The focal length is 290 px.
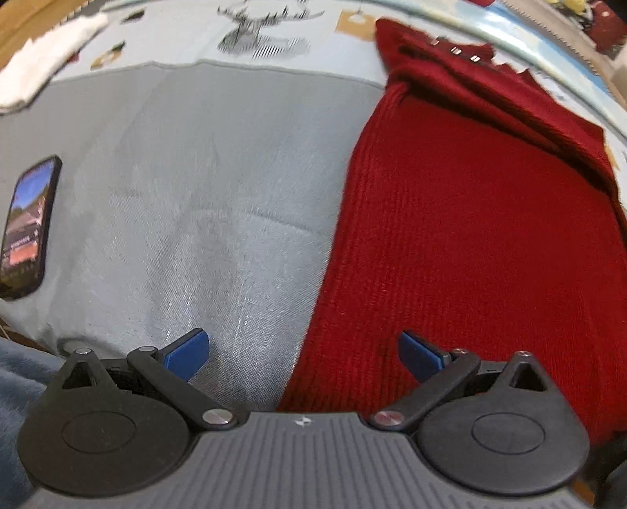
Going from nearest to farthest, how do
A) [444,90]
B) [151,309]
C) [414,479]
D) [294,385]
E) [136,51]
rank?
[414,479]
[294,385]
[151,309]
[444,90]
[136,51]

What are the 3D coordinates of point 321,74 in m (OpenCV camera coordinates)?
(0.019, -0.214, 0.283)

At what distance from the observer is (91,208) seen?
0.706ft

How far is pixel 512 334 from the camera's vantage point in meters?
0.188

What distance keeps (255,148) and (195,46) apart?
0.237m

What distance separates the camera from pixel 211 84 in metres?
0.271

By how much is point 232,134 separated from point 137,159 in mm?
96

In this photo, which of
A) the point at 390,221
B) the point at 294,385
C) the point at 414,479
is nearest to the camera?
the point at 414,479

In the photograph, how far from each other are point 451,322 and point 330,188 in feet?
0.459

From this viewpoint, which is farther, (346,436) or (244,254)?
(244,254)

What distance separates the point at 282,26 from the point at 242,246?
13.93 inches

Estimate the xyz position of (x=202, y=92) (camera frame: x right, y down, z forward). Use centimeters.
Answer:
(-11.2, -18.7, 26.7)

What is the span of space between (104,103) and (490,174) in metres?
0.459

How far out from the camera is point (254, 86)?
0.271m

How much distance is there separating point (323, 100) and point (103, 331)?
0.291 metres

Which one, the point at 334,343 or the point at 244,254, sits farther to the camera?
the point at 244,254

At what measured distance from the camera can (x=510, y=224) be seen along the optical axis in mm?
227

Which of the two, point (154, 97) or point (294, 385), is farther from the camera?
point (154, 97)

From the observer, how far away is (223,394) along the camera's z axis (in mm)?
173

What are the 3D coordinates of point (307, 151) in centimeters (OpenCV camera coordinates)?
(0.2, -9.6, 24.2)

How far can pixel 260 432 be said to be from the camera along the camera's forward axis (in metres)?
0.056

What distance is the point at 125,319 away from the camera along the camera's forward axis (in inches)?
7.22

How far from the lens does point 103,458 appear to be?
38 mm
